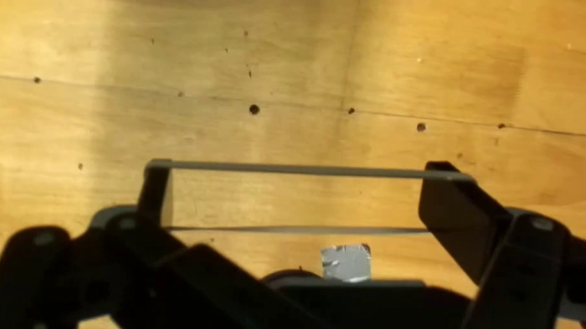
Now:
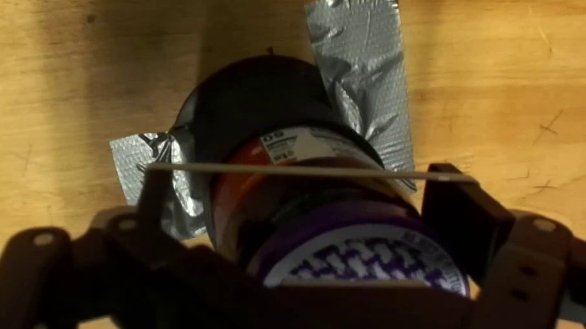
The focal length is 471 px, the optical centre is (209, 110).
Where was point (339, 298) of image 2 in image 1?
on the gripper
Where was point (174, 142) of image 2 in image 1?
hidden
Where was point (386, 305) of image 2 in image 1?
on the gripper
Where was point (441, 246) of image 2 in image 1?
moved
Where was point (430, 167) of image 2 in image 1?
on the gripper
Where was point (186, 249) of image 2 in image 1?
on the gripper
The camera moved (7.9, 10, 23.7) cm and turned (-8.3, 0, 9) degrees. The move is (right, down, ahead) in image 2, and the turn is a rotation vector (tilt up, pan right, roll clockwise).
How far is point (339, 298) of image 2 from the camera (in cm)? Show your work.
Same point in image 1: it moves with the camera, so can't triangulate
Depth ≈ 9.2 cm
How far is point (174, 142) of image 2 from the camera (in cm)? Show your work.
Same point in image 1: hidden, so can't triangulate
Depth ≈ 25.4 cm
